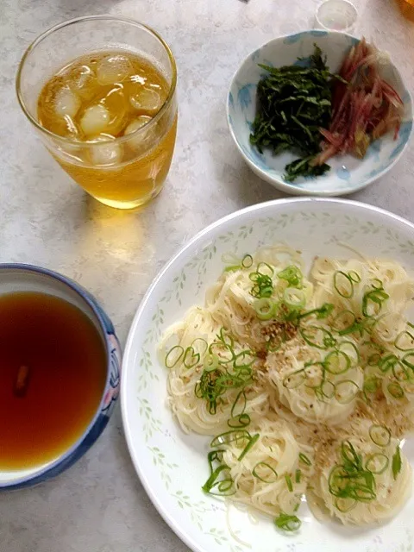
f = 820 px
What's the distance from my viewpoint to the amber tea near <111, 125>? Roughly is fine.

roughly 43 cm

What's the minimum gripper opening that fits around the clear glass rim near <97, 18>? Roughly is fine.

roughly 8 cm

For a 4 cm opening, is the amber tea near <111, 125> narrow enough?

nope

How much is the width of the drinking glass near <132, 147>? Roughly is fine.

roughly 8 cm

What's the straight distance from the amber tea near <111, 125> over to the clear glass rim near <97, 18>? Roughly is fine.

roughly 6 cm

